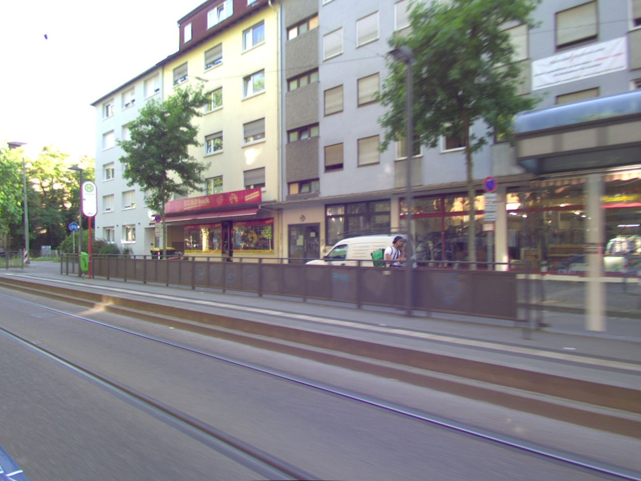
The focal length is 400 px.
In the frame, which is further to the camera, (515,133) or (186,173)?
(186,173)

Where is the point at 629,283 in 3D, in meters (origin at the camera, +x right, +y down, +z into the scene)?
(9.24, 1.24, 12.52)

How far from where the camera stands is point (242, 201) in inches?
897

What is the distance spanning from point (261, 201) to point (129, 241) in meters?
19.8

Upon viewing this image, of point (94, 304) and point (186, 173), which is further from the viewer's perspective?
point (186, 173)

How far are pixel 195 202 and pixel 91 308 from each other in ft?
55.6

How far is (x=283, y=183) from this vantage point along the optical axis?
21822 millimetres

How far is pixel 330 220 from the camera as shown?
20.1 meters

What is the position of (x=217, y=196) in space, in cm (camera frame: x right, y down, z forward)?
(-634, -261, 2420)

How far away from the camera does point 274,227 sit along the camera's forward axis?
26786 millimetres

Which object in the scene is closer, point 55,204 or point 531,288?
point 531,288

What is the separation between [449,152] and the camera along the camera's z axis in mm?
16144

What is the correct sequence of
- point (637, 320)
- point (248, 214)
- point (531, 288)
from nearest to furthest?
1. point (531, 288)
2. point (637, 320)
3. point (248, 214)

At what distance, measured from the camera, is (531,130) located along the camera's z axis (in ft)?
15.8

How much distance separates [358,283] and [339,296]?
0.57m

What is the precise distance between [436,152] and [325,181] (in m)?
5.76

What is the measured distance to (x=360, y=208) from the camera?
19.0 m

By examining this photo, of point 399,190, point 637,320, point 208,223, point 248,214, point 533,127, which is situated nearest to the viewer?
point 533,127

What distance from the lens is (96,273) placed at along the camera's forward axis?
612 inches

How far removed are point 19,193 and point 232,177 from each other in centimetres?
3436

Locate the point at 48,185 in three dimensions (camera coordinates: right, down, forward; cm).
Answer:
(-4219, -831, 5976)

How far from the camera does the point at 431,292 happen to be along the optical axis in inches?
276

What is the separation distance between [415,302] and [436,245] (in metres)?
11.6
